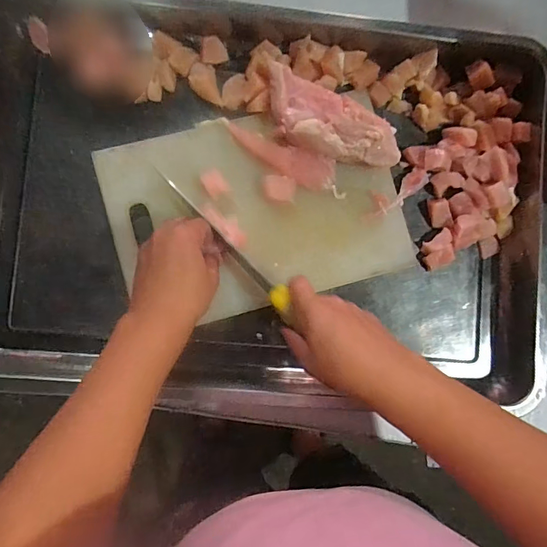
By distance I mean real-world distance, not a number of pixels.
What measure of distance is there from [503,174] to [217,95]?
0.308 meters

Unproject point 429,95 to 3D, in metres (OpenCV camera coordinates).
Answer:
(0.168, -0.192, 0.468)

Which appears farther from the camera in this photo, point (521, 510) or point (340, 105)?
point (340, 105)

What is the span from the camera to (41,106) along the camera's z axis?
45.1 cm

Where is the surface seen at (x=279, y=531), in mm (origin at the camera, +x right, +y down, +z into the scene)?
(4, 167, 280)

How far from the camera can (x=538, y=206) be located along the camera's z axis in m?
0.451

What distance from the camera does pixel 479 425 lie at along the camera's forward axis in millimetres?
291

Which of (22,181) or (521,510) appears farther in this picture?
(22,181)

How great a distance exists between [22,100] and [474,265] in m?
0.509

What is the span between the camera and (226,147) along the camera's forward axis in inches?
17.77

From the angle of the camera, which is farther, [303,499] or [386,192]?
[386,192]

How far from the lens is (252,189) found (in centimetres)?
45.2

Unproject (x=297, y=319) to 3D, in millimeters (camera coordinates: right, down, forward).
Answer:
(21, 41, 388)

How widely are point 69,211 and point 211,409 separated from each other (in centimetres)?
26.1

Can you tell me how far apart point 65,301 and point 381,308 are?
0.345 metres

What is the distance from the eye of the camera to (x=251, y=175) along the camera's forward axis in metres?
0.451

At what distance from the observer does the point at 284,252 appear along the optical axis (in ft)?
1.495

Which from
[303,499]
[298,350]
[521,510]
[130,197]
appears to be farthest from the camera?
[130,197]

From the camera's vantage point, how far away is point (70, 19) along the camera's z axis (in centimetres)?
44.7

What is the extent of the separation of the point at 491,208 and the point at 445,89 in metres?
0.139

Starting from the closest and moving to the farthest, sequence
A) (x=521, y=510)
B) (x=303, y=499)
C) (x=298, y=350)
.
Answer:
(x=521, y=510) → (x=303, y=499) → (x=298, y=350)

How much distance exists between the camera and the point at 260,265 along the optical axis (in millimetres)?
455

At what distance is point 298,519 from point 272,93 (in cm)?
38.1
